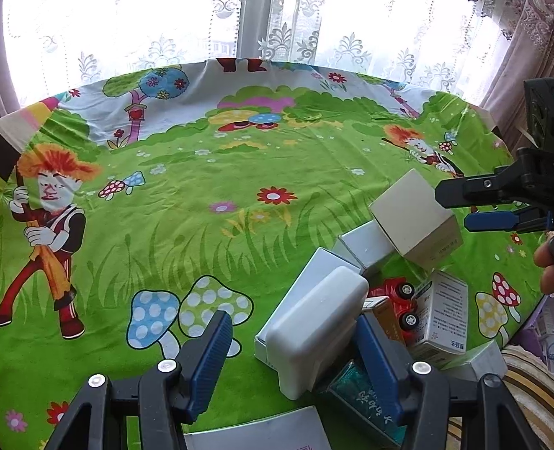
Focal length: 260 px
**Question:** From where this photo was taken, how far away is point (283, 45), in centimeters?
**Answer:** 50.7 cm

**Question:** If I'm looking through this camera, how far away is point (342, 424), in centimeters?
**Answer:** 13.3 cm

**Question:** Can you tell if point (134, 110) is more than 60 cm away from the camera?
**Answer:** no

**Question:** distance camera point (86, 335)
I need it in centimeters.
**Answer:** 15.3 cm

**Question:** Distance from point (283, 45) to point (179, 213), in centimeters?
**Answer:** 50.2 cm

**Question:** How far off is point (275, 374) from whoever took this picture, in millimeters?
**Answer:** 157 mm

